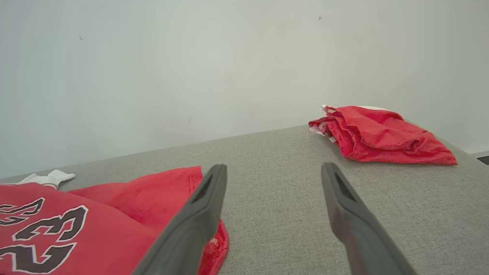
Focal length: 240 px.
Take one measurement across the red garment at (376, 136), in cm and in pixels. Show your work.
Actual size ~ 20.3 cm
Edges: (309, 127), (444, 145)
Apparent size = sqrt((444 - 309)**2 + (145 - 127)**2) = 136 px
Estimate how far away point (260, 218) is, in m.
0.262
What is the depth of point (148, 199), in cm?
28.1
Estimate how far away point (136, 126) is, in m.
0.629
